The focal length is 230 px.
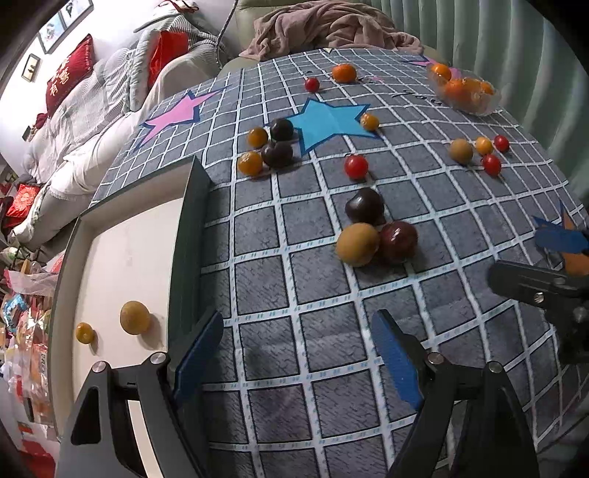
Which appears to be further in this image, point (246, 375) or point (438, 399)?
point (246, 375)

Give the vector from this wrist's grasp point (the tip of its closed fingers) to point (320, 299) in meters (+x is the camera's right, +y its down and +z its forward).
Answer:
(0.015, -0.005, 0.008)

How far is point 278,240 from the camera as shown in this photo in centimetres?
16.2

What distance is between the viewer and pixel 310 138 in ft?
0.713

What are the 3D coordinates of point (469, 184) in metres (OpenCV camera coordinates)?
(0.158, -0.062, 0.158)

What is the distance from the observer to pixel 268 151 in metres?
0.188

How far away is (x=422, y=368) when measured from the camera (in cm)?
6.4

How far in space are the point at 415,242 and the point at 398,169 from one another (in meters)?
0.087

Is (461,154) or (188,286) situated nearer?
(188,286)

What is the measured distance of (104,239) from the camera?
0.675 feet

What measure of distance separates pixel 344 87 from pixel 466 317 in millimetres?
336

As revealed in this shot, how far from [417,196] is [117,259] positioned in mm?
292

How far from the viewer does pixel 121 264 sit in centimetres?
17.9

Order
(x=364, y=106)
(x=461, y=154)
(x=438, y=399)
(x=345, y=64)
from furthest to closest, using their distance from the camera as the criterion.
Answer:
(x=345, y=64)
(x=364, y=106)
(x=461, y=154)
(x=438, y=399)

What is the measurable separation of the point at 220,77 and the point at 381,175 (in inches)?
20.48

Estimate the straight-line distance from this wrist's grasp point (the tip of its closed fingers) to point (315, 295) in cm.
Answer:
1.7

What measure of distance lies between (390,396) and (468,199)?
16.7 centimetres

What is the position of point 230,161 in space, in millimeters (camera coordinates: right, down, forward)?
(-71, -96, 221)

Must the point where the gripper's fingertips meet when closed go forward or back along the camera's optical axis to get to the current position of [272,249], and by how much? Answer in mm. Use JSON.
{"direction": "forward", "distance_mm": 29}

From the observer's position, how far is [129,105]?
0.739 metres

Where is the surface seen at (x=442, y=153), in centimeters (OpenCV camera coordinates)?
(14.7, -10.0, 18.0)

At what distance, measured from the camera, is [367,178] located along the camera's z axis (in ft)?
0.583

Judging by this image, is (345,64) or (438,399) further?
(345,64)

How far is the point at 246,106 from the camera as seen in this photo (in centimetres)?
28.8

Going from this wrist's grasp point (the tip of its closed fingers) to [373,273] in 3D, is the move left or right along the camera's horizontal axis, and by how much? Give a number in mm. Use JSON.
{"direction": "right", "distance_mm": 49}

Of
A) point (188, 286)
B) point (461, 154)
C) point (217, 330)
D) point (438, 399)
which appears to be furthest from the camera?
point (461, 154)

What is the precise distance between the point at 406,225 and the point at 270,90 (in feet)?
1.078
